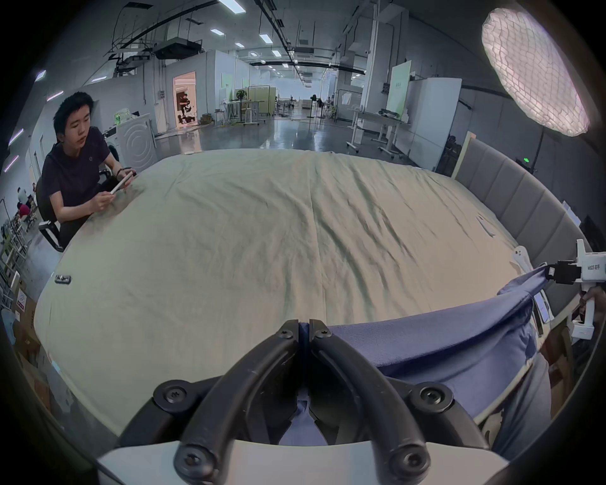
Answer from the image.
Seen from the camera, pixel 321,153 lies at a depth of 33.7 in.
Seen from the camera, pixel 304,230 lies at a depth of 15.6 in.
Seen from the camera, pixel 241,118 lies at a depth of 179.0 in.
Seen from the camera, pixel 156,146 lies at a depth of 128.4 in.
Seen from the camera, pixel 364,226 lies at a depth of 16.9 in.
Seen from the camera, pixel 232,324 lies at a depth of 9.3 in.
